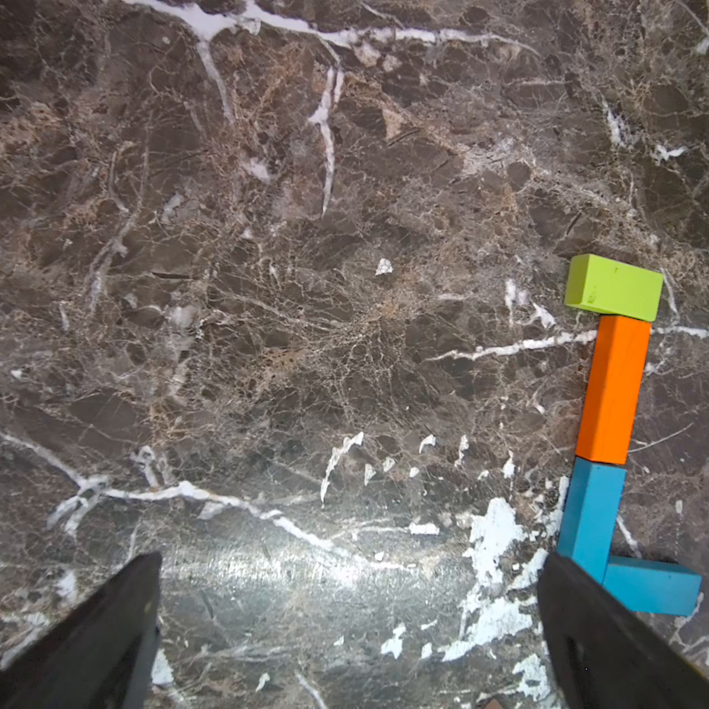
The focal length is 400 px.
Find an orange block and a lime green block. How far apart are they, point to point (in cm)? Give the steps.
Orange block: pixel (625, 333), depth ≈ 25.6 cm
Lime green block: pixel (609, 286), depth ≈ 25.0 cm
Gap across the image ≈ 3.1 cm
Depth gap = 25.6 − 25.0 = 0.6 cm
Total distance = √(gap across the image² + depth gap²) = √(3.1² + 0.6²) = 3.2 cm
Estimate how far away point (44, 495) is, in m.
0.193
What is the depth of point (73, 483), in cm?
19.6
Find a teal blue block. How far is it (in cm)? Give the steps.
Pixel: (597, 481)
Edge pixels: (563, 514), (615, 525)
Size in the image = √((615 − 563)² + (525 − 514)²) = 53 px
Real size ≈ 3.5 cm
Depth = focal length × real size / size in the image = 400 × 3.5 / 53 = 26.4 cm
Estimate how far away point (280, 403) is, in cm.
21.8
